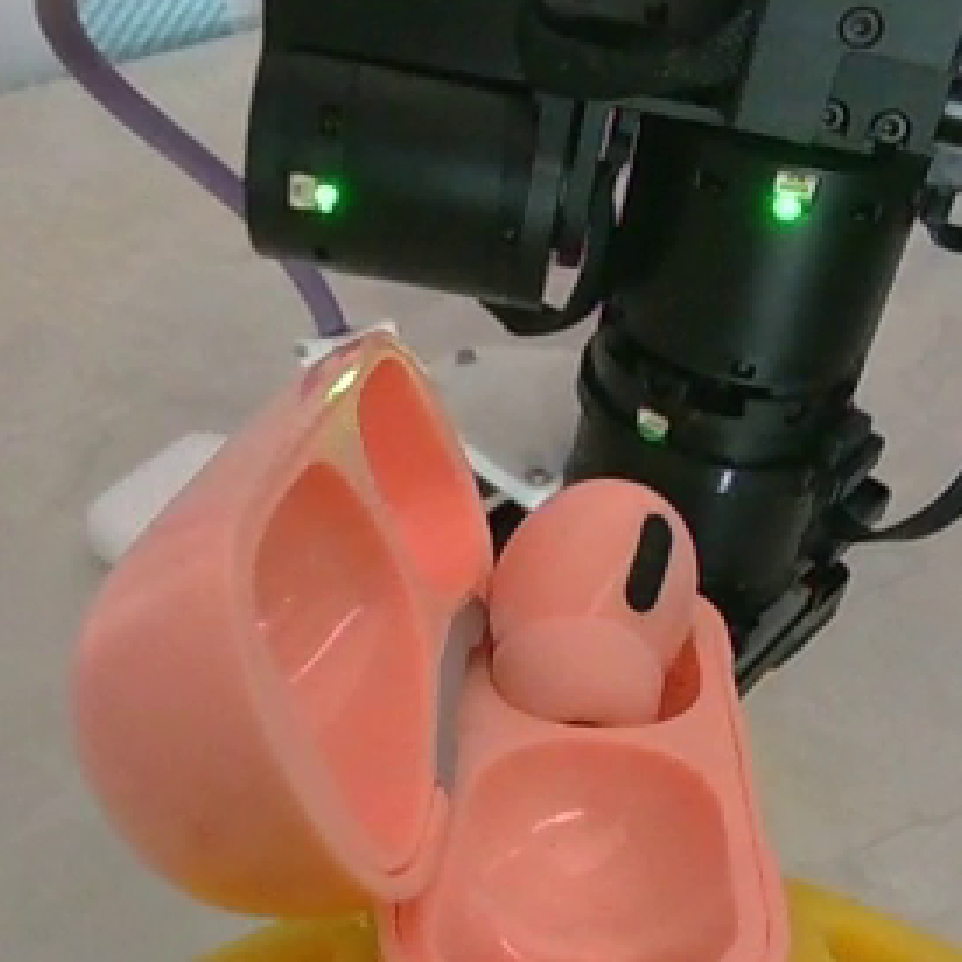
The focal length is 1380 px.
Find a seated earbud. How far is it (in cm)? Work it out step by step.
Position in the image: (596, 582)
Opposite edges: (491, 601), (694, 601)
Apparent span = 694 - 491 = 203 px
Real span ≈ 1.5 cm
Depth = focal length · real span / apparent span = 1380 · 1.5 / 203 = 10.2 cm
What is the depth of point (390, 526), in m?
0.09
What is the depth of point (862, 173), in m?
0.24
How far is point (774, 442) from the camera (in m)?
0.28
